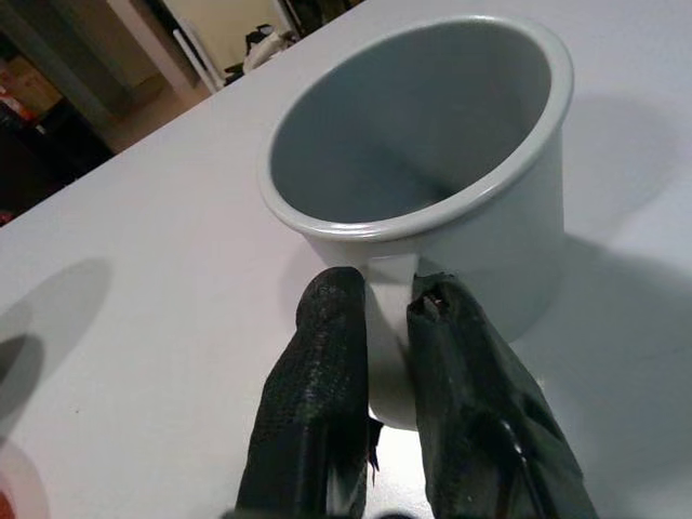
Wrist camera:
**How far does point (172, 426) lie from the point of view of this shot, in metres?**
0.207 m

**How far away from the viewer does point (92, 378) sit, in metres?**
0.264 m

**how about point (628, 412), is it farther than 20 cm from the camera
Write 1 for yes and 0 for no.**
0

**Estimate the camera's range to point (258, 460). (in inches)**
2.3 in

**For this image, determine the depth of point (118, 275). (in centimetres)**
33.9 cm

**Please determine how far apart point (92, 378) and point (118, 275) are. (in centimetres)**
9.9 cm

